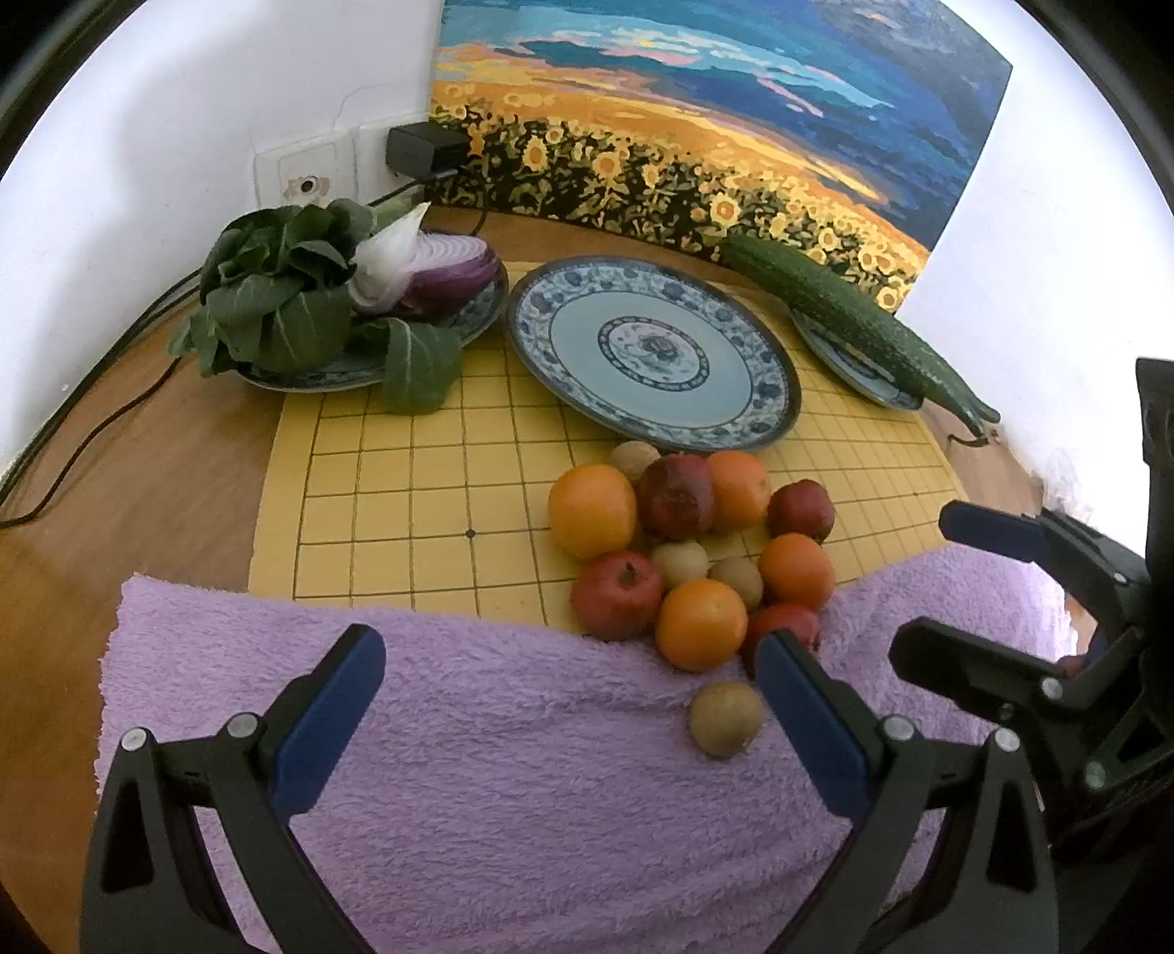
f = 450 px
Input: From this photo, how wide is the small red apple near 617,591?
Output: 2.9 centimeters
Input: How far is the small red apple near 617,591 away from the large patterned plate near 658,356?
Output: 15.8 centimeters
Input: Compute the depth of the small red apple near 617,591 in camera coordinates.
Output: 13.9 centimeters
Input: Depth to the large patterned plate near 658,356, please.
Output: 24.5 centimeters
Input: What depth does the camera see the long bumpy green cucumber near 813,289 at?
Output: 27.3 centimeters
